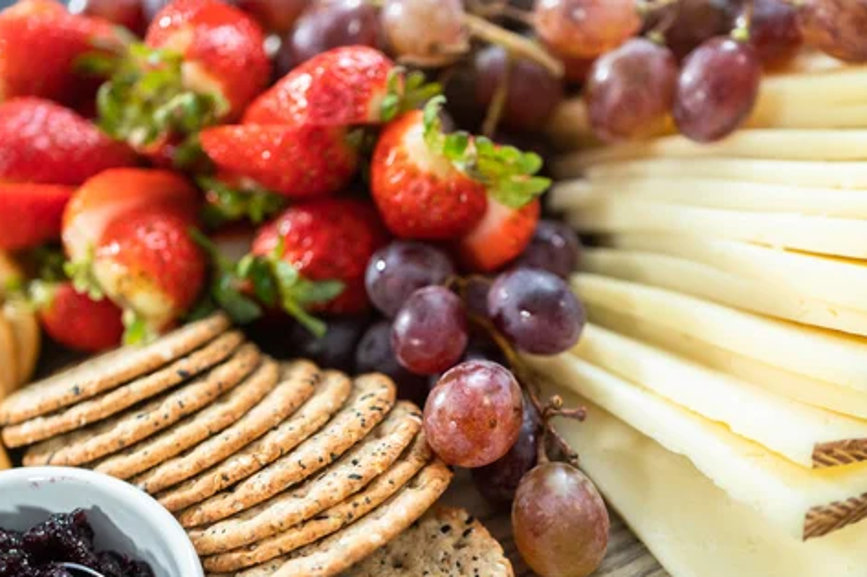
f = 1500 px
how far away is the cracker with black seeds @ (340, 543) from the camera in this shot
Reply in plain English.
The camera sees the cracker with black seeds @ (340, 543) at a depth of 28 centimeters.
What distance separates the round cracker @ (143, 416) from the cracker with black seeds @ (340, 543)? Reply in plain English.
The vector from the round cracker @ (143, 416) to the cracker with black seeds @ (340, 543) has a length of 5 centimeters.
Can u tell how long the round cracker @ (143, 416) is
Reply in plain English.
In real life, the round cracker @ (143, 416) is about 5 centimeters long.
